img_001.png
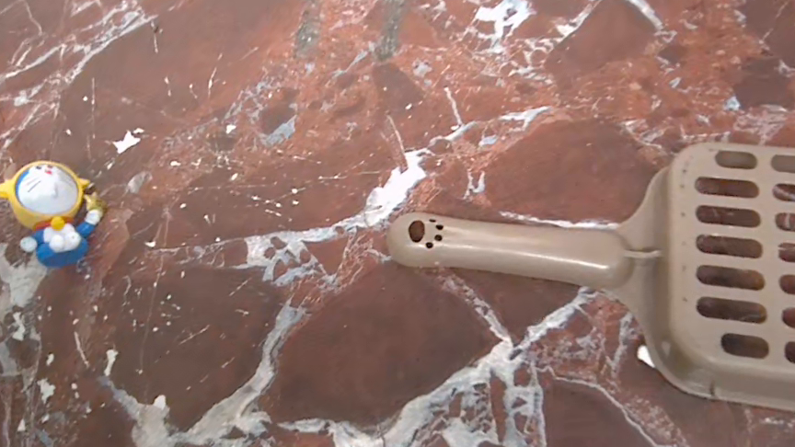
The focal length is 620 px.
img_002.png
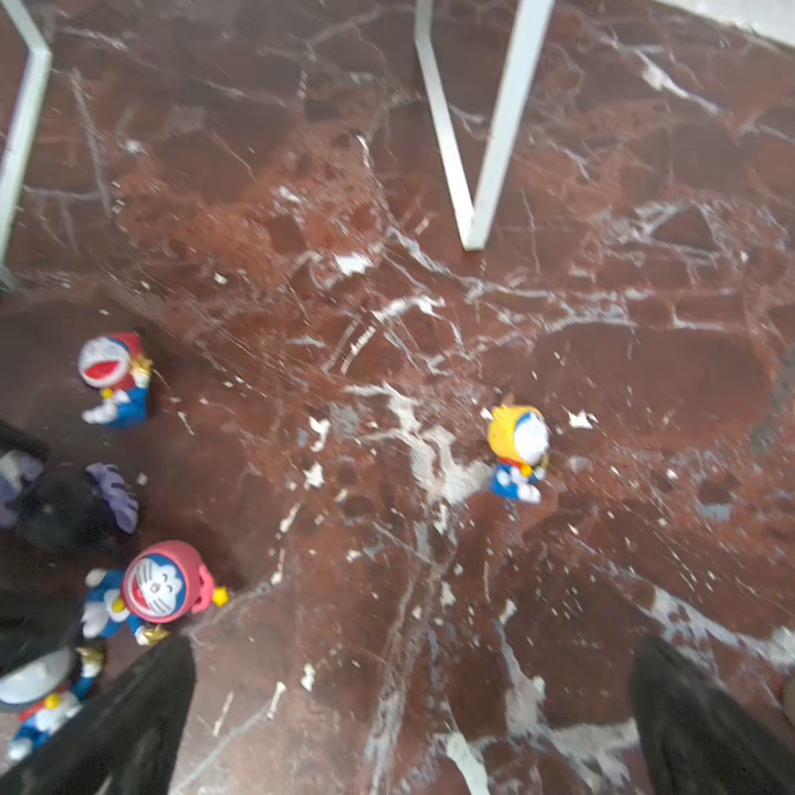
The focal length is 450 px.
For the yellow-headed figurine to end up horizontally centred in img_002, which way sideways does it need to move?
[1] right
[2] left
[2] left
